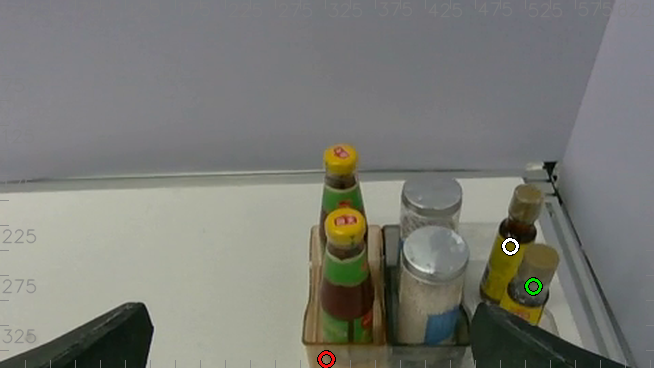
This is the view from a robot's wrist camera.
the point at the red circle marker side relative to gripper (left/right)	right
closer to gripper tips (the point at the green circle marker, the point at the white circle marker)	point at the green circle marker
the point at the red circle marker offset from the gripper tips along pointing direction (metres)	0.173
